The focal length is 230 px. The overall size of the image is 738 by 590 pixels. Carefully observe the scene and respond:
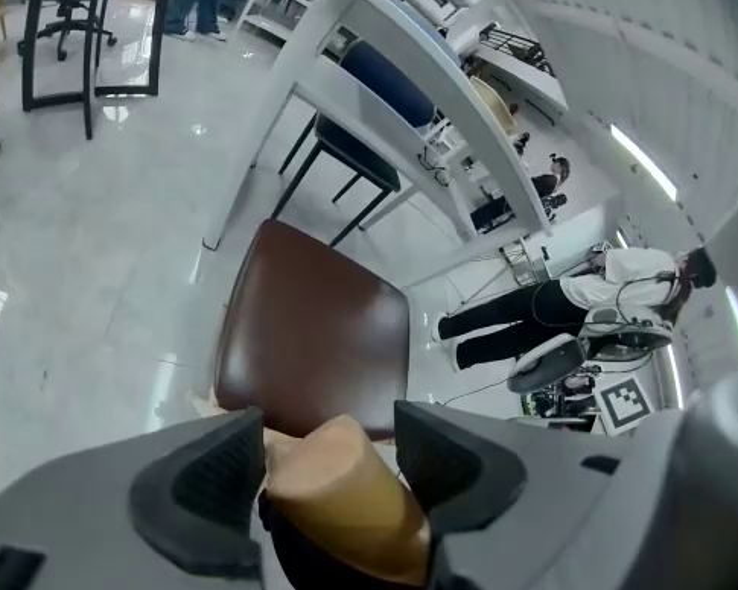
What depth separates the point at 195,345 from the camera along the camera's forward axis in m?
0.518

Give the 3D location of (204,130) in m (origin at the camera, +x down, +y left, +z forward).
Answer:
(-0.763, 0.710, 0.732)

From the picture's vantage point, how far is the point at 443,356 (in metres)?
1.441

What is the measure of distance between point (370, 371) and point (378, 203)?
0.680 meters

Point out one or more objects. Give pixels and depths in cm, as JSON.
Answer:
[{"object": "blue-seated chair", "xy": [384, 87], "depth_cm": 71.4}]

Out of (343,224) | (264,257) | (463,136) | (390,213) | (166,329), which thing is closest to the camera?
(264,257)

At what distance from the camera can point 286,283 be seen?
339mm

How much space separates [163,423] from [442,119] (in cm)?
360.0

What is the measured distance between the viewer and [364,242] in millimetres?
1246

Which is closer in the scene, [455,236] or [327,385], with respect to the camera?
[327,385]

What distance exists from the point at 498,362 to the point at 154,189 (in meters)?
2.820

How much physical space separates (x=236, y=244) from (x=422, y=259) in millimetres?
1291

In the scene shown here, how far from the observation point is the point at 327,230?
1.072 meters

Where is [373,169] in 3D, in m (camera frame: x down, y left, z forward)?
(-0.433, -0.027, 0.741)

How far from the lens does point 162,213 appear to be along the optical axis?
1.757 ft

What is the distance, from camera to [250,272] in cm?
30.4

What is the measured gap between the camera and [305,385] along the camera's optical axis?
30.3 centimetres

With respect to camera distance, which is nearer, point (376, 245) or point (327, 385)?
point (327, 385)
